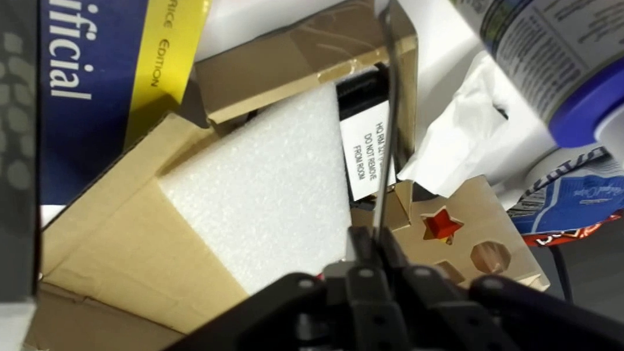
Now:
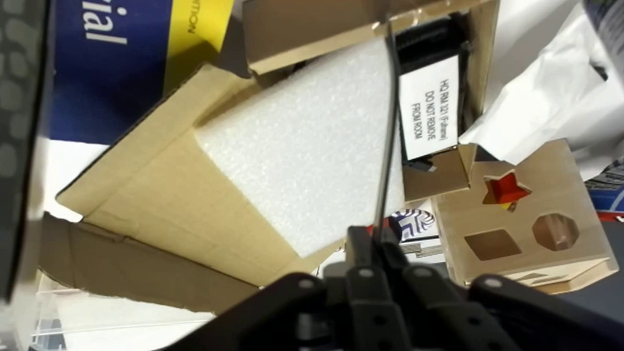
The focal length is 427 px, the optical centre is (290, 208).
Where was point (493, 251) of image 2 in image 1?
hidden
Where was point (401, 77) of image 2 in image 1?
[342, 122]
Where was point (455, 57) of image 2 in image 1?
[386, 102]
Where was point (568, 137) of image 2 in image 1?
[486, 173]
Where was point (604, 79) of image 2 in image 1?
[506, 118]
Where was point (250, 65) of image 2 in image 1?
[209, 115]
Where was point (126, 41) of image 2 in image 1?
[90, 96]
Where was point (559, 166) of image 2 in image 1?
[482, 199]
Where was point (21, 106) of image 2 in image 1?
[28, 129]
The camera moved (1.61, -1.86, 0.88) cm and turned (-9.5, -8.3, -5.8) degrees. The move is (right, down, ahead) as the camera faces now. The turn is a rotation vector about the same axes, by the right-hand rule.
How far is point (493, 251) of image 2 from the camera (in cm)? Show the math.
In image 1: hidden, so can't triangulate
Depth by eye ≈ 41.9 cm
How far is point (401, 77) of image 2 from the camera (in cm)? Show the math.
In image 1: (342, 122)
Lens distortion: small
Corrected for the turn = (342, 122) rotated by (9.5, 8.3, 5.8) degrees = (424, 51)
Shift in y = 51 − 77 = -26 px
Pixels from centre = 51 − 208 = -157 px
Depth = (focal length × move down − pixels from centre × move ahead) ÷ shift = (427 × (-1.86) − (-157) × 0.88) ÷ (-26) = (-794.22 − (-138.16)) ÷ (-26) = -656.06 ÷ (-26) = 25.2 cm
